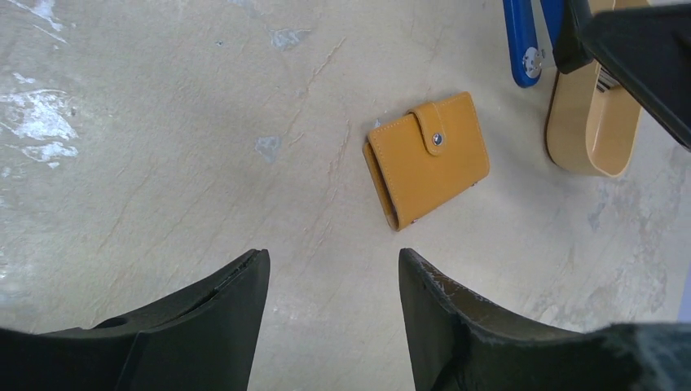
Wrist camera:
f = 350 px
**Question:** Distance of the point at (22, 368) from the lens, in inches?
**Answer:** 1.6 inches

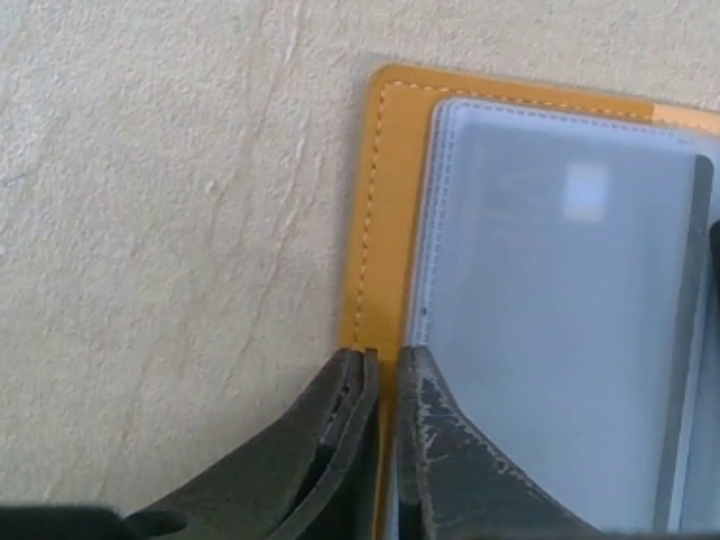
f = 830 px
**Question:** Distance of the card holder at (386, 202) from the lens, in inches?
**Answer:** 6.1 inches

